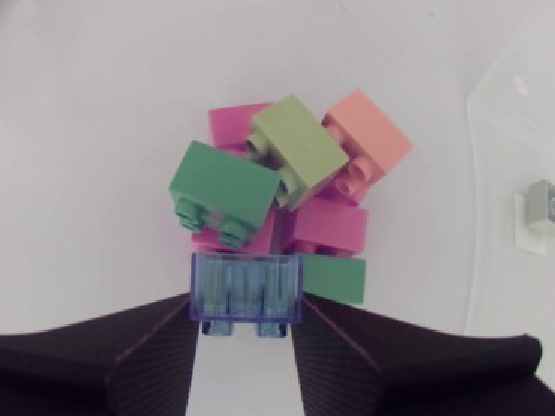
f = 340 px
I need to know whether the green brick at x=222, y=186 is narrow enough for fingers that open to 0.02 metres. Is it? -> no
Moving the translucent blue brick at x=245, y=286 so it sits at the pink brick at x=326, y=232: farther from the camera, or closer to the camera? -> farther
From the viewpoint of the camera, is the pink brick at x=326, y=232 to the right or left of the green brick at x=222, y=186? -> right
Considering only the image's vertical axis, to reach the green brick at x=222, y=186, which way does the translucent blue brick at x=245, y=286 need to move? -> up
Would you say the pink brick at x=326, y=232 is wider than 0.04 metres? -> no
